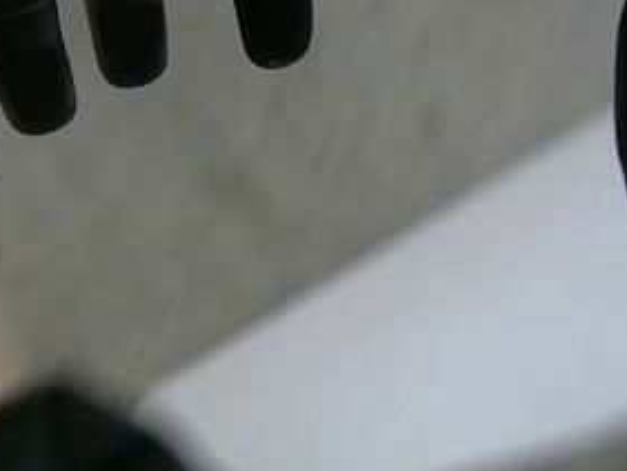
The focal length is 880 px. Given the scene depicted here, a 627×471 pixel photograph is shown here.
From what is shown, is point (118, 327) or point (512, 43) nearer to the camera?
point (118, 327)

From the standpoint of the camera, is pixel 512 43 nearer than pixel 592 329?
No

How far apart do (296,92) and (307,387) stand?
0.263m

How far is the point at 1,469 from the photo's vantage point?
0.870 feet

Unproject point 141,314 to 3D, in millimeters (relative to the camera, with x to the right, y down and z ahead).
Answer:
(-129, 59, 647)

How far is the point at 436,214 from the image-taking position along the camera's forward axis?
0.756 metres

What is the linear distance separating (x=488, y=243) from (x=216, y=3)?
26.4cm

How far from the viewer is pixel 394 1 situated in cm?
73.1

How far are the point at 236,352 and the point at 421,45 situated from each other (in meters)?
0.294

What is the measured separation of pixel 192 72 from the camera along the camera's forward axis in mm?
660

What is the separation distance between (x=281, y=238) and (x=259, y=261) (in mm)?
25

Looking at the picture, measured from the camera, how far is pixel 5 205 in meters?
0.604

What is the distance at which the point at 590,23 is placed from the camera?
0.817m

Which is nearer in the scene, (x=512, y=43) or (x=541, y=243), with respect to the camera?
(x=541, y=243)

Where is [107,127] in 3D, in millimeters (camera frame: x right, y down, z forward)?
(-147, -75, 634)

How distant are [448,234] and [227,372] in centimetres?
21.2

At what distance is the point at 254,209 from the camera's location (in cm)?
68.4

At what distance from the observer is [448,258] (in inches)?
25.21

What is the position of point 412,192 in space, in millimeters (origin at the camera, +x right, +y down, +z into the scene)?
(82, -34, 744)

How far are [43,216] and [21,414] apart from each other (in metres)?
0.358

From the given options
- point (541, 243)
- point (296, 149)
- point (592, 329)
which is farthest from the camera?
point (296, 149)

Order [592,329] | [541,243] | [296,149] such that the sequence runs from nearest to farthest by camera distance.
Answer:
[592,329] → [541,243] → [296,149]

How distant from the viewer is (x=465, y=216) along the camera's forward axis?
0.732m
